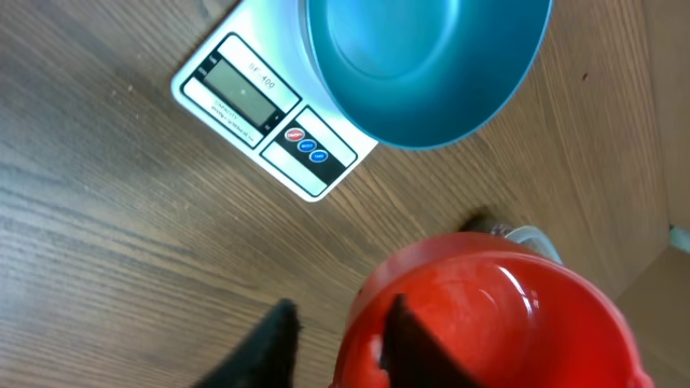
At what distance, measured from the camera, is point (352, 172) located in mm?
339

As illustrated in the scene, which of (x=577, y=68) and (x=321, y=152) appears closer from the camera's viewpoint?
(x=321, y=152)

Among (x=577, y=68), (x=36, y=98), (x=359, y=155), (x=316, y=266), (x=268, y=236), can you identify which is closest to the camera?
(x=36, y=98)

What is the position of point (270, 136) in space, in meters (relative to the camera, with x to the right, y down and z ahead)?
(-0.060, -0.046, 0.274)

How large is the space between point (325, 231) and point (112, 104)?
20.6 cm

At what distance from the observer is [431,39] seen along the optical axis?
0.27 meters

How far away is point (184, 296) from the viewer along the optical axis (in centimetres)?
31.9

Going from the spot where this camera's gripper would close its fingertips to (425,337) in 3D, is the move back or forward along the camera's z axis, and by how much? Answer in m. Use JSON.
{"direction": "back", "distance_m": 0.023}

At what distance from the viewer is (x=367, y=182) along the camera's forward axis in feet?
1.15

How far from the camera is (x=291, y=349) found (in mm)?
87

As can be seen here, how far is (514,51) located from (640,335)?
30.94 inches

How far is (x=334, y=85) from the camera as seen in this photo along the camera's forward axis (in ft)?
0.78

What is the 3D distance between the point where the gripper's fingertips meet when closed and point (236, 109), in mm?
203

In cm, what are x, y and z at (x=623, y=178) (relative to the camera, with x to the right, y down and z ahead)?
(44.7, -2.7, 55.9)

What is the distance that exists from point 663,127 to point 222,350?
68.8 cm

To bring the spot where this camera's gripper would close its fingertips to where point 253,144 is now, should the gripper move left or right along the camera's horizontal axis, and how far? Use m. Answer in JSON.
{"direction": "left", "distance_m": 0.071}

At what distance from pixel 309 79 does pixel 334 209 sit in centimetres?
13.4

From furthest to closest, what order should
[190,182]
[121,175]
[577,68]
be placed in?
[577,68] → [190,182] → [121,175]

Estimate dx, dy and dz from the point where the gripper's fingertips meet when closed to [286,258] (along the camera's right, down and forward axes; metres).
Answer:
(-0.059, 0.029, 0.253)

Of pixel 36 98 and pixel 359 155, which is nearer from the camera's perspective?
pixel 36 98

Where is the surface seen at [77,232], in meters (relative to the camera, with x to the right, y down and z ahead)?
(-0.202, 0.028, 0.260)

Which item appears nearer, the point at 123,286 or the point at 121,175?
the point at 121,175

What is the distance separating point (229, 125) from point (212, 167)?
0.04m

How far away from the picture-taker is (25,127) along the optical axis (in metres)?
0.22

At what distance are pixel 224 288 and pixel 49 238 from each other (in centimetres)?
14.1

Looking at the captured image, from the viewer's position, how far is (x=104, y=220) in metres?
0.26

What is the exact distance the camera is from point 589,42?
15.79 inches
